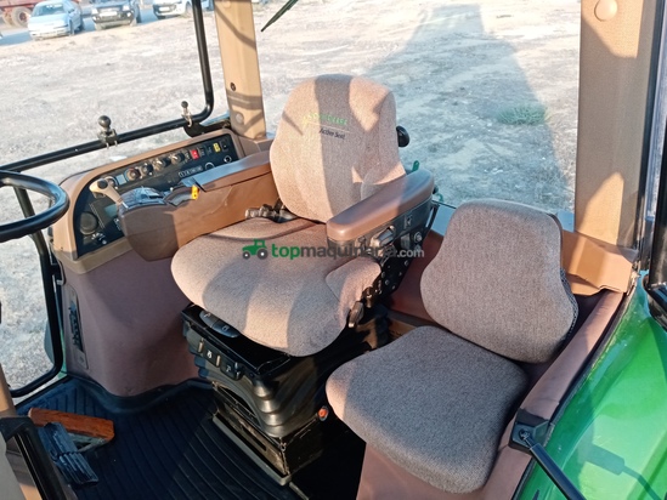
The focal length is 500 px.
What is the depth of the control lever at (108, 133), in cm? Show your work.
Edges: (100, 116), (111, 145)
Actual size ≈ 10.0 cm
Apparent size = √((111 - 100)² + (145 - 116)²) = 31 px
Distance = focal length × actual size / apparent size = 500 × 10.0 / 31 = 161.3 cm
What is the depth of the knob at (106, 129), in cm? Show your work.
Edges: (101, 115), (111, 145)
Actual size ≈ 10.0 cm
Apparent size = √((111 - 101)² + (145 - 115)²) = 32 px
Distance = focal length × actual size / apparent size = 500 × 10.0 / 32 = 156.2 cm
